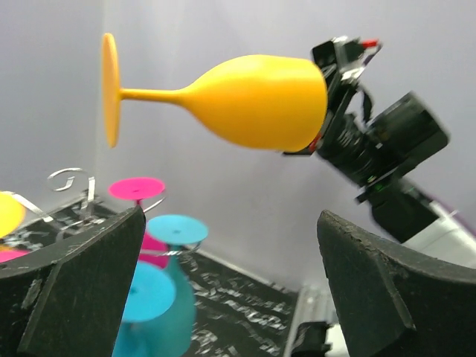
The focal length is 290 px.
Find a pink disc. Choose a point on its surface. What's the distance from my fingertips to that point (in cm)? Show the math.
Where the fingertips would meet: pixel (229, 217), depth: about 14.9 cm
Pink disc: pixel (136, 189), depth: about 40.9 cm
Forward = object depth - fingertip depth = 40.9 - 14.9 = 26.0 cm
Right of the fingertips: about -13.3 cm
Down from the fingertips: about -0.7 cm
Distance = sqrt(forward^2 + right^2 + down^2) = sqrt(26.0^2 + (-13.3)^2 + (-0.7)^2) = 29.2 cm
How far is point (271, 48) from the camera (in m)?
0.608
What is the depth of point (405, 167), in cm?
34.1
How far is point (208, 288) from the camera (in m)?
0.716
